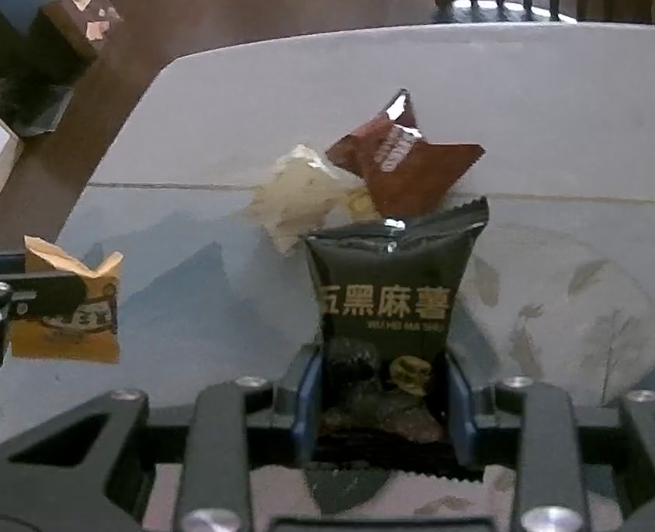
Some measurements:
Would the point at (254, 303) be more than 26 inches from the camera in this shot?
No
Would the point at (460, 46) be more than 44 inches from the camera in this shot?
No
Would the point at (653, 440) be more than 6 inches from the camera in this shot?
No
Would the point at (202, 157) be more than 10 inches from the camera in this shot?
Yes
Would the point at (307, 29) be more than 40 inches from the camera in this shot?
Yes
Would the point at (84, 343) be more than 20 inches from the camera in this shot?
No
